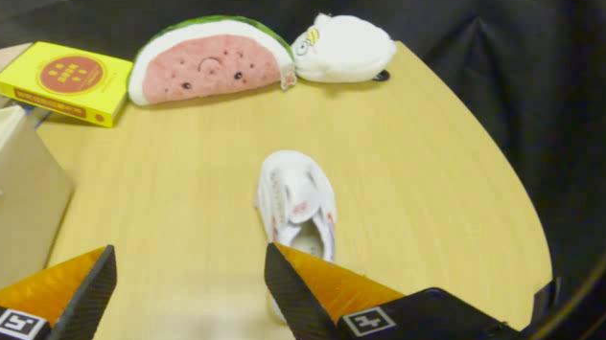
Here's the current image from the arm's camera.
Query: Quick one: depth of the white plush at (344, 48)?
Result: 50.4cm.
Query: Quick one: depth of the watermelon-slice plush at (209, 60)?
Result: 45.6cm.
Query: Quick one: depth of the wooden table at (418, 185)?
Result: 42.8cm.
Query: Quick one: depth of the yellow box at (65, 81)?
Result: 41.8cm.
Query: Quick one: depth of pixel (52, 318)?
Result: 6.5cm.
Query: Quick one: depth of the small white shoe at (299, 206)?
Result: 28.9cm.
